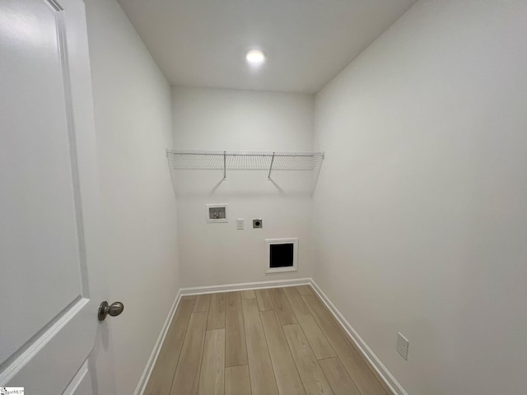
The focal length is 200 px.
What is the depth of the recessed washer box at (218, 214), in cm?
232.8
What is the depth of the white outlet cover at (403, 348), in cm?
123.0
